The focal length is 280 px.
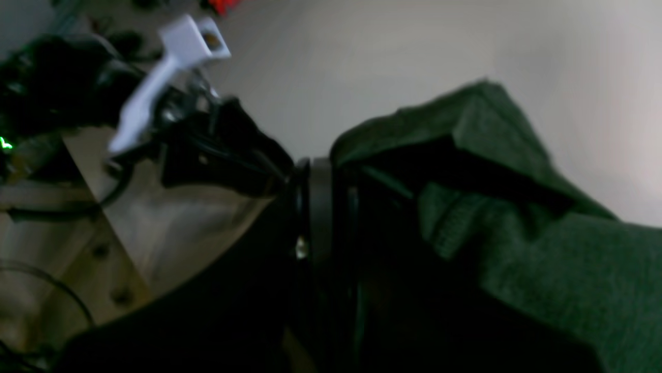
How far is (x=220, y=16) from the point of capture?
1.270 ft

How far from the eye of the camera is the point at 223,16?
0.385 m

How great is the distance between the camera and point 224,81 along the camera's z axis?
33.9 centimetres

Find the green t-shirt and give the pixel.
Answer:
(516, 232)
